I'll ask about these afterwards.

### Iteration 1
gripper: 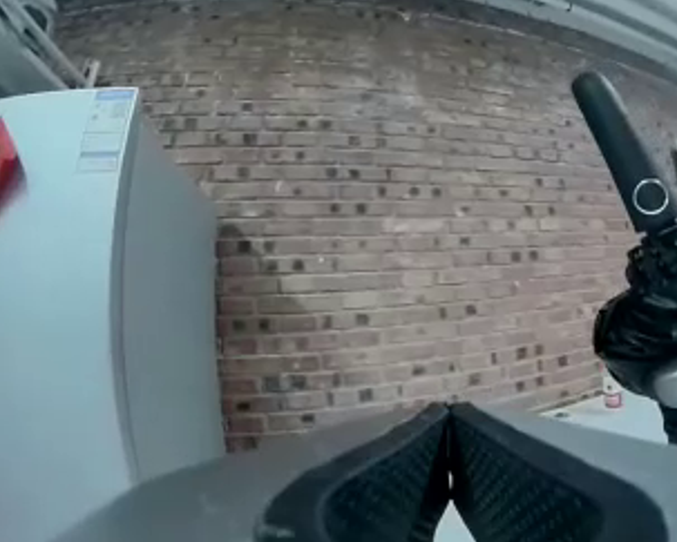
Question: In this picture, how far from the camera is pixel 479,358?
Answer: 107.2 cm

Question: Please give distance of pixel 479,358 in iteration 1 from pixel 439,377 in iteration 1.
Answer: 15.8 cm


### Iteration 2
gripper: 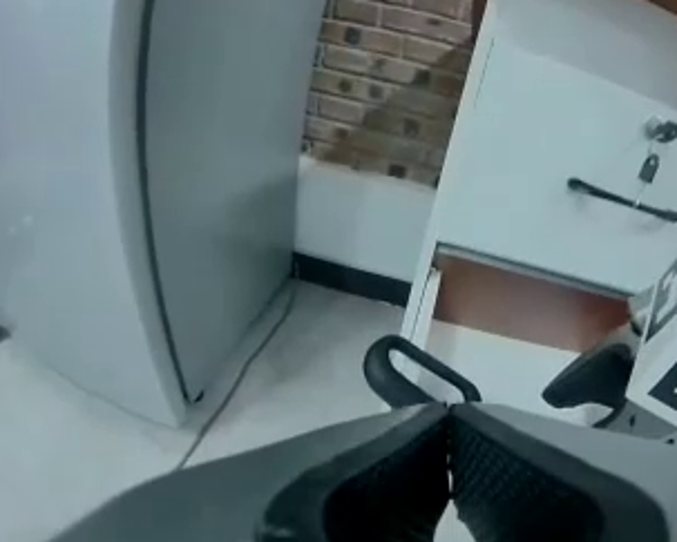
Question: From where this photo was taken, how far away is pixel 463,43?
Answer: 64.4 cm

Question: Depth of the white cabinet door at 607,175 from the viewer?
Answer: 22.0 cm

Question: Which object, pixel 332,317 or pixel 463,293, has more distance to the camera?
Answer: pixel 332,317

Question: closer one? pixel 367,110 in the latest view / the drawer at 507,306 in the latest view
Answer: the drawer at 507,306 in the latest view

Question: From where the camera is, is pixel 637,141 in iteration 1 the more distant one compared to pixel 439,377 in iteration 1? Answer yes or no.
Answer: no

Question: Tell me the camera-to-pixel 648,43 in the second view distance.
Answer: 16.9 cm

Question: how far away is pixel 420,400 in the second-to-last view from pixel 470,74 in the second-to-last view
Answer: 126.7 cm

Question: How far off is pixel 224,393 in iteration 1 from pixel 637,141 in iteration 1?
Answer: 114.2 cm

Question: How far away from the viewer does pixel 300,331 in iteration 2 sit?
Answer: 86.8 cm

